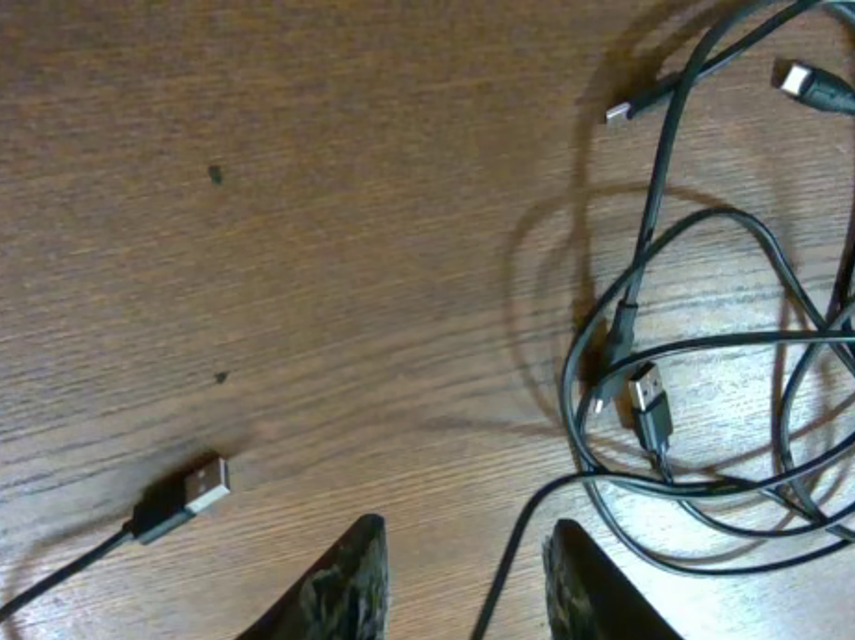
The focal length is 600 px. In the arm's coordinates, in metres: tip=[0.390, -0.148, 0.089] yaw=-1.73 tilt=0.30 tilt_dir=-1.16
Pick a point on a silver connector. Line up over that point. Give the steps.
Silver connector: pixel (208, 485)
Going straight down, the gripper lands at: (396, 354)
Error right in the picture ~ -0.058 m
Error up in the picture ~ -0.035 m
Picture right, in the arm's axes = (cos(yaw), sin(yaw)) = (cos(-1.73), sin(-1.73)) = (-0.159, -0.987)
Picture up, in the arm's axes = (-sin(yaw), cos(yaw)) = (0.987, -0.159)
Move = error right * picture right + error up * picture up = -0.058 * (-0.159, -0.987) + (-0.035) * (0.987, -0.159) = (-0.025, 0.063) m
Goal = tip + move = (0.390, -0.148) + (-0.025, 0.063) = (0.365, -0.085) m
Distance to move = sqrt((-0.025)**2 + 0.063**2) = 0.068 m
Lined up before moving (within 0.02 m)? 0.068 >= 0.02, so no
